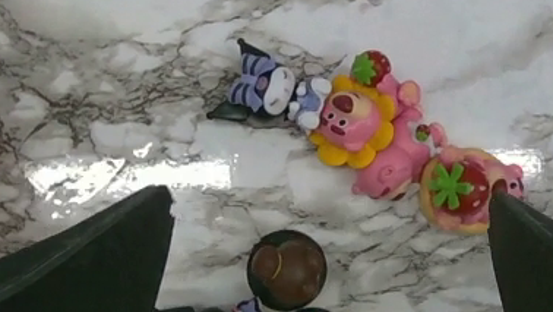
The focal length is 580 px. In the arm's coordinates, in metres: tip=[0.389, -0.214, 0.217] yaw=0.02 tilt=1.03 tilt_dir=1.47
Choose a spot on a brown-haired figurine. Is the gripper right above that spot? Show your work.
Brown-haired figurine: at (286, 268)
Where the gripper would land: (274, 216)
Gap right in the image ≈ 0.003 m
Gap up in the image ≈ -0.027 m
Image right, in the arm's axes = (cos(yaw), sin(yaw)) = (cos(0.02), sin(0.02)) = (1.000, 0.020)
Image up, in the arm's axes = (-sin(yaw), cos(yaw)) = (-0.020, 1.000)
Move = gap right × image right + gap up × image up = 0.003 × (1.000, 0.020) + (-0.027) × (-0.020, 1.000) = (0.004, -0.027) m
New position = tip + move = (0.389, -0.214) + (0.004, -0.027) = (0.393, -0.241) m
Distance to move = √(0.004² + (-0.027)²) = 0.027 m
Lined up (within 0.02 m)? 0.027 ≥ 0.02, so no
